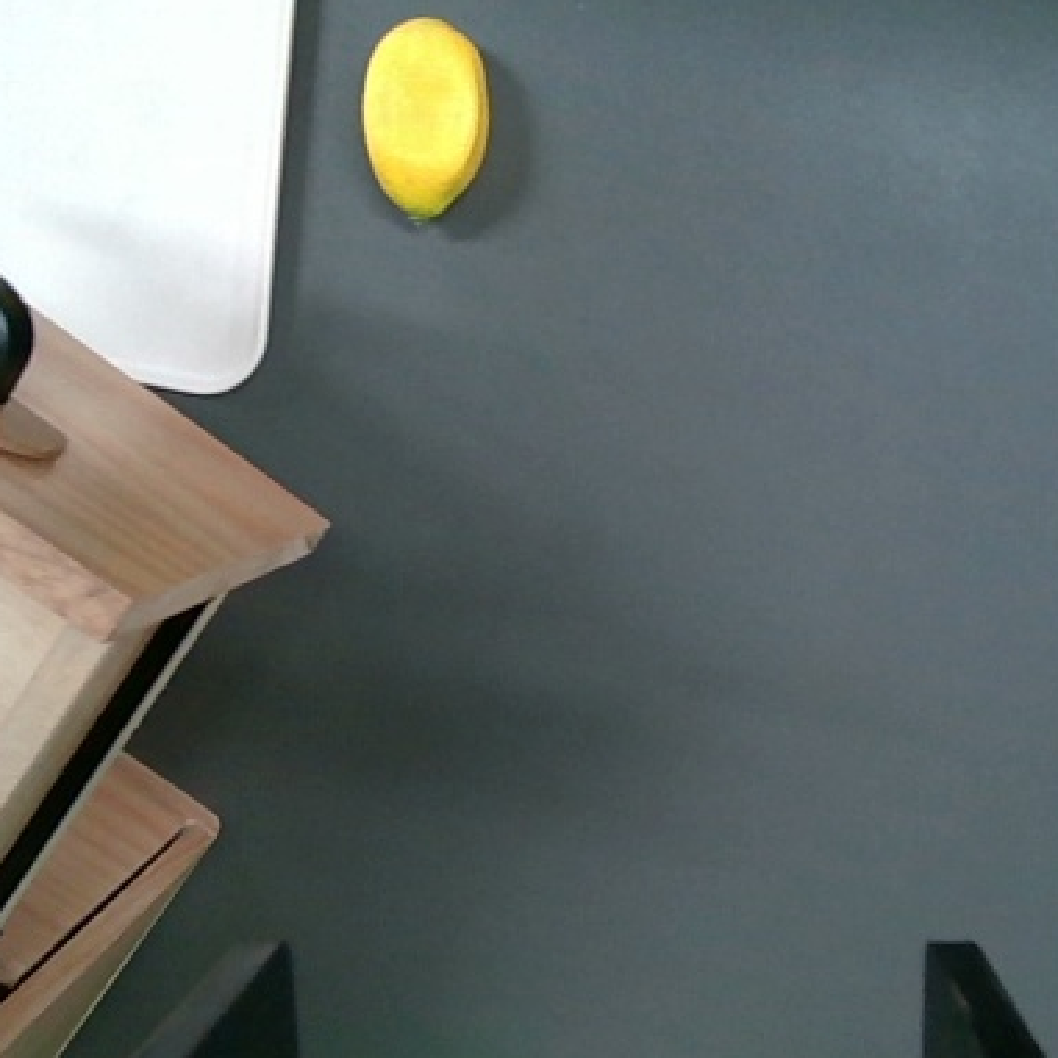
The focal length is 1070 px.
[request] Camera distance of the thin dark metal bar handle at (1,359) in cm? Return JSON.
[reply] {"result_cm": 29.2}
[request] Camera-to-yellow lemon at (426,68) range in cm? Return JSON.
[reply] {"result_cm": 47.7}
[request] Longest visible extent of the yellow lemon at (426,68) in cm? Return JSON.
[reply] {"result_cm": 8.6}
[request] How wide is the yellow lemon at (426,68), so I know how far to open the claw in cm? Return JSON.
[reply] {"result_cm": 5.7}
